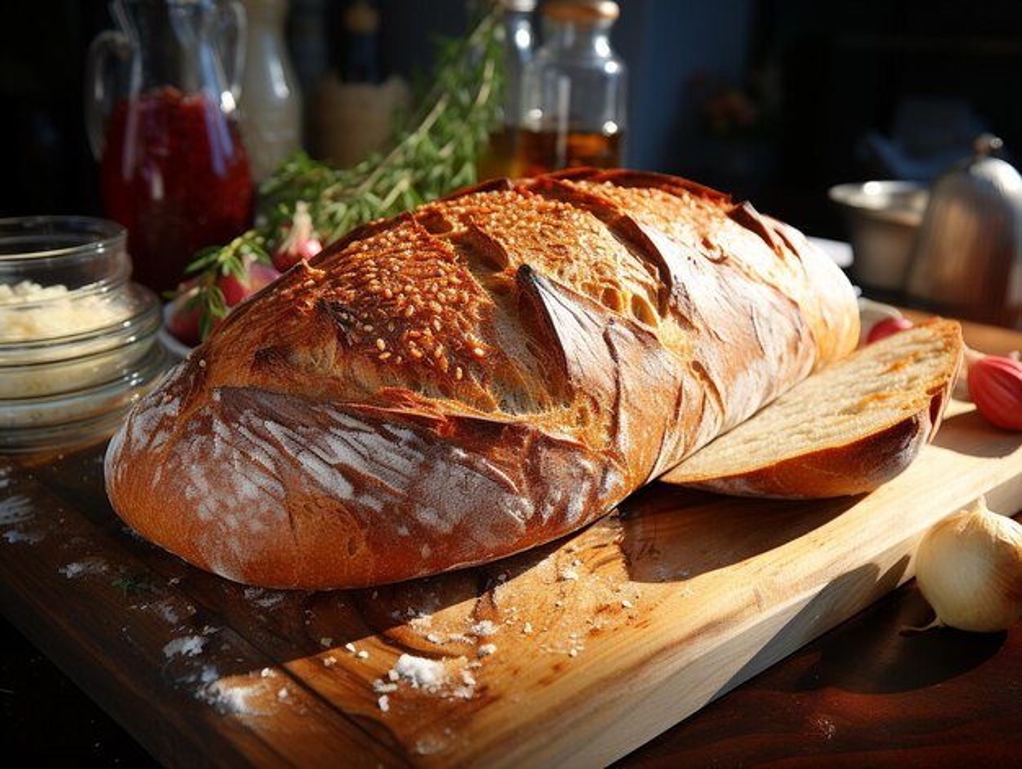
In camera coordinates, the metal pot at (972,242) has a depth of 79 cm.
When the red vegetable at (297,240) and the bread slice are compared by camera distance, the farther is the red vegetable.
The estimated distance from the metal pot at (972,242) to the spot at (568,493) is 36 cm.
When the green herb sprig and the crusty bread loaf at (472,379) are compared by camera distance, the farther is the green herb sprig.
The z-distance from the camera to the spot at (425,250) is 56 cm.
The z-distance from the camera to the spot at (833,580) is 53 cm.
